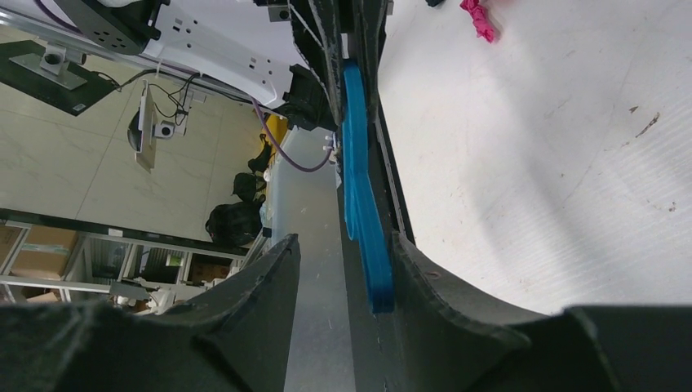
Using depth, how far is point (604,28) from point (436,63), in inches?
8.2
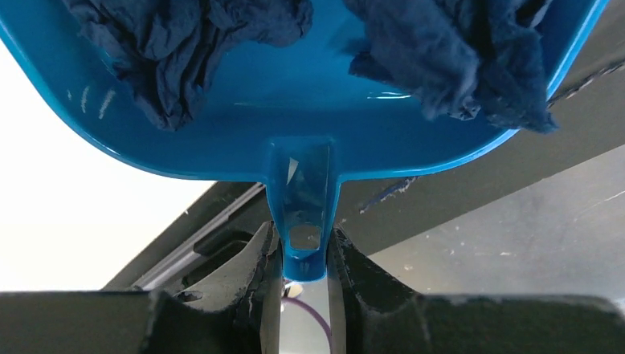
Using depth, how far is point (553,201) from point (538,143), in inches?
3.0
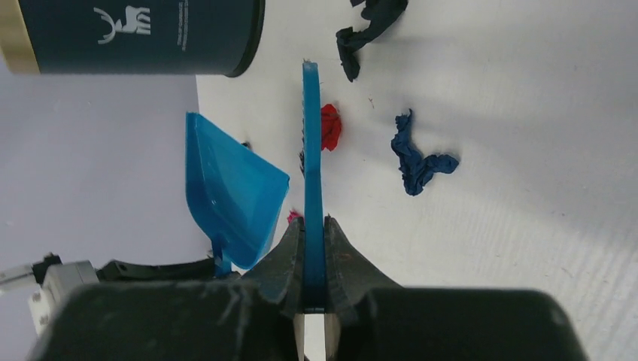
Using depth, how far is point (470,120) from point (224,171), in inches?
8.3
